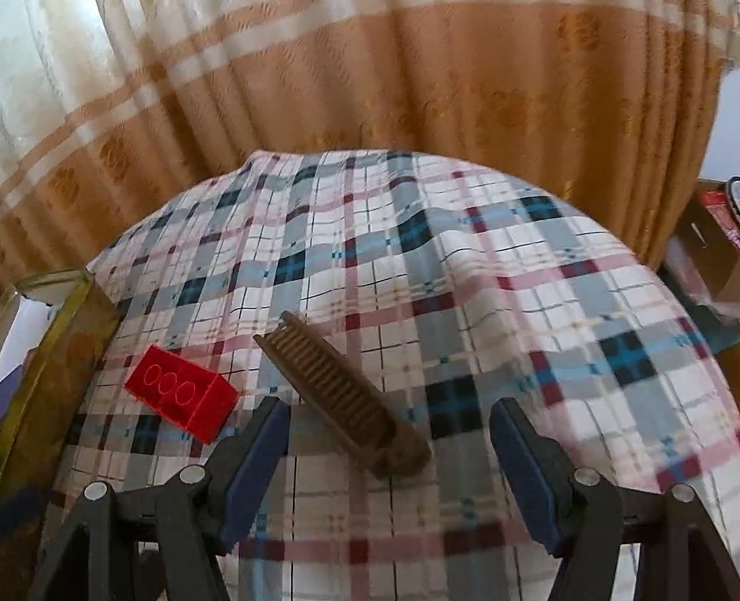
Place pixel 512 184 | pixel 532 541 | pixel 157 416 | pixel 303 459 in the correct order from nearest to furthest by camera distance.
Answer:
1. pixel 532 541
2. pixel 303 459
3. pixel 157 416
4. pixel 512 184

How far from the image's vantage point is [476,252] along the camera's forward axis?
0.18m

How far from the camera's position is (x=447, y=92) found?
0.42m

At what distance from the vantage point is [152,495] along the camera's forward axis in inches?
2.62

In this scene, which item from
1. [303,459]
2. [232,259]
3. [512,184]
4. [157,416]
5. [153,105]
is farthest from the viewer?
[153,105]

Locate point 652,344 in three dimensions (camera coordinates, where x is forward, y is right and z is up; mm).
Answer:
(119, 121, -19)

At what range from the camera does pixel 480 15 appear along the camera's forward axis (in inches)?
14.76

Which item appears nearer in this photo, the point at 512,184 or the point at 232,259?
the point at 512,184

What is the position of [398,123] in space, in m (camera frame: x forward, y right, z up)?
(0.457, 0.037, 0.246)

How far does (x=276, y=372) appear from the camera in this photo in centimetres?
17.2

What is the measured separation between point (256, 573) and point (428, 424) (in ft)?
0.31

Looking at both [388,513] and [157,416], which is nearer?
[388,513]

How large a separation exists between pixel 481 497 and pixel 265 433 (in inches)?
3.03

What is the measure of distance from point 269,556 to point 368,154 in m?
0.29

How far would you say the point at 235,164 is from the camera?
0.50 m

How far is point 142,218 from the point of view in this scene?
541 millimetres

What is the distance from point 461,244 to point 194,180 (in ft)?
1.62

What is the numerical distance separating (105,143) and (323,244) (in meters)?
0.51

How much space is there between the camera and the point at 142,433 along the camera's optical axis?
0.537 feet

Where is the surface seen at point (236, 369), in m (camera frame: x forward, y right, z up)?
(0.179, -0.070, -0.036)

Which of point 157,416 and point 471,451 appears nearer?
point 471,451

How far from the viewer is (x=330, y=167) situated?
29.1 cm

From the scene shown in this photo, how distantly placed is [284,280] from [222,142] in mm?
376
